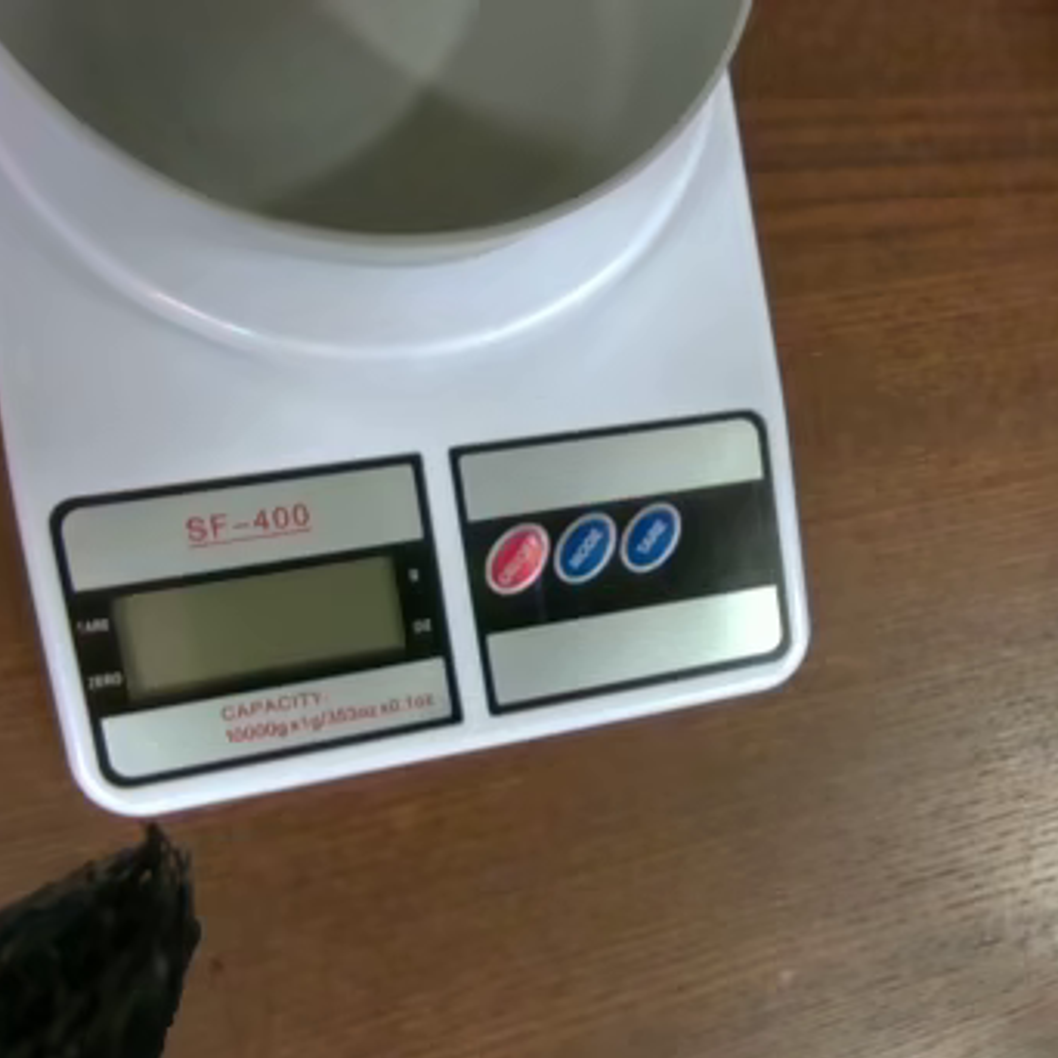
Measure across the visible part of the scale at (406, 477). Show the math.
Real size: about 15.1 cm
Edges: (2, 414), (762, 287)
Apparent size = sqrt((762 - 2)^2 + (414 - 287)^2) = 771 px
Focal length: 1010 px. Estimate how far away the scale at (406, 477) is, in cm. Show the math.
Distance from the camera = focal length * real size / apparent size = 1010 * 15.1 / 771 = 19.8 cm
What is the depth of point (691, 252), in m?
0.217
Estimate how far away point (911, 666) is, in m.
0.252
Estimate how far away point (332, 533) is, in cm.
19.9
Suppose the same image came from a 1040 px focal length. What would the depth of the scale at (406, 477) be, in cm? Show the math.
Distance from the camera = focal length * real size / apparent size = 1040 * 15.1 / 771 = 20.4 cm
